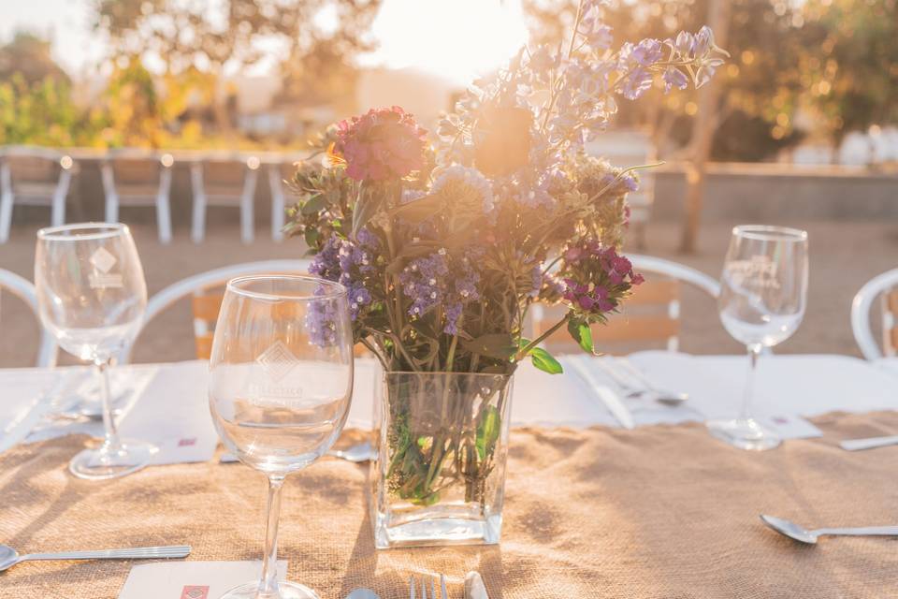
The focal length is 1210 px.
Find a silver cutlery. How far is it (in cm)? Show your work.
Position in the image: (343, 454)
Edges: (220, 460), (373, 452)
Size in the image = sqrt((373 - 220)^2 + (460 - 452)^2) = 153 px
Real size: about 12.9 cm
Distance = focal length * real size / size in the image = 1210 * 12.9 / 153 = 102.0 cm
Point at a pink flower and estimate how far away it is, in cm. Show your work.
Position in the image: (381, 144)
Edges: (334, 148), (426, 141)
Size in the image = sqrt((426 - 334)^2 + (148 - 141)^2) = 92 px
Real size: about 5.9 cm
Distance = focal length * real size / size in the image = 1210 * 5.9 / 92 = 77.6 cm
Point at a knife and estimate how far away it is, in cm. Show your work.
Position in the image: (601, 392)
Edges: (569, 356), (633, 427)
Size in the image = sqrt((633 - 569)^2 + (427 - 356)^2) = 96 px
Real size: about 9.3 cm
Distance = focal length * real size / size in the image = 1210 * 9.3 / 96 = 117.2 cm
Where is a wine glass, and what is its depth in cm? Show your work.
Position in the image: (94, 320)
Edges: (81, 223), (115, 475)
Size in the image = sqrt((115 - 81)^2 + (475 - 223)^2) = 254 px
Real size: about 20.4 cm
Distance = focal length * real size / size in the image = 1210 * 20.4 / 254 = 97.2 cm
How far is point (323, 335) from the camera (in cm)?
74.8
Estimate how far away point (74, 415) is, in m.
1.065
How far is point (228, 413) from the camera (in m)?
0.748
